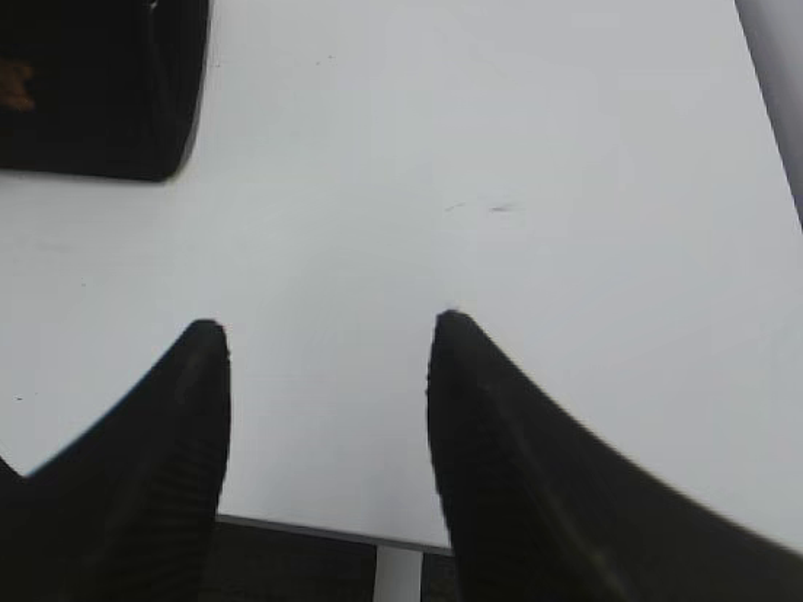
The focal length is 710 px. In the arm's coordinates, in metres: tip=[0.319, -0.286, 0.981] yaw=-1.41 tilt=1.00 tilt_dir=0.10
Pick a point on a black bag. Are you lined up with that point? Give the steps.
Black bag: at (92, 35)
Going straight down, the gripper lands at: (281, 559)
Error right in the picture ≈ -0.089 m
Error up in the picture ≈ 0.192 m
Picture right, in the arm's axes = (cos(yaw), sin(yaw)) = (cos(-1.41), sin(-1.41)) = (0.160, -0.987)
Picture up, in the arm's axes = (-sin(yaw), cos(yaw)) = (0.987, 0.160)
Move = error right · picture right + error up · picture up = -0.089 · (0.160, -0.987) + 0.192 · (0.987, 0.160) = (0.175, 0.119) m
Target = tip + move = (0.319, -0.286) + (0.175, 0.119) = (0.494, -0.167) m
Distance to move = √(0.175² + 0.119²) = 0.212 m
Lined up (within 0.02 m)? 0.212 ≥ 0.02, so no
